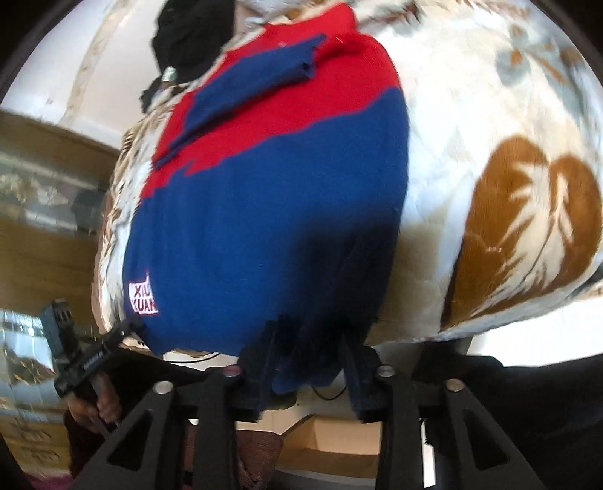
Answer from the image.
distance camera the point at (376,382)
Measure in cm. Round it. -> Depth: 7 centimetres.
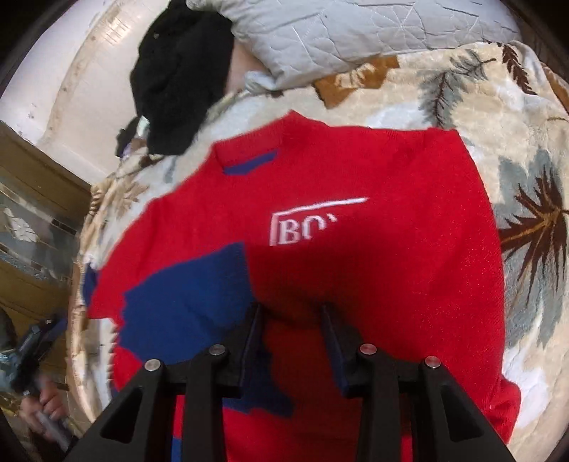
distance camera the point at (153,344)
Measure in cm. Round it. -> Depth: 16 centimetres.
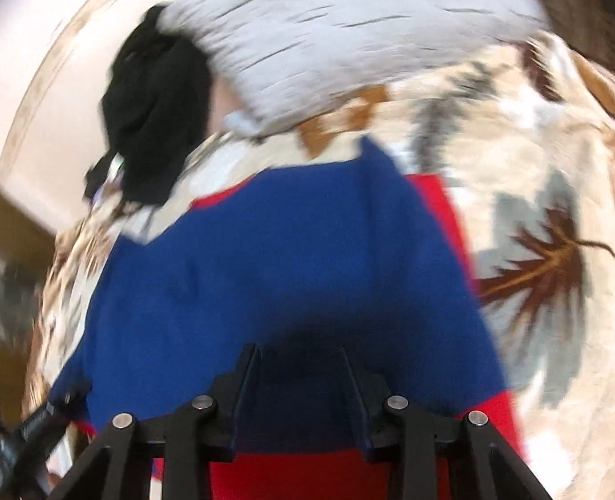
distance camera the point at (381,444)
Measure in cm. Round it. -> Depth: 6 centimetres.
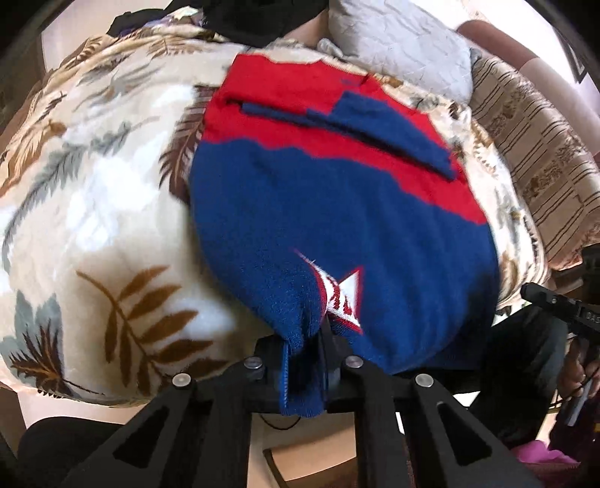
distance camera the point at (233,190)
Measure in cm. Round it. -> Depth: 16 centimetres.
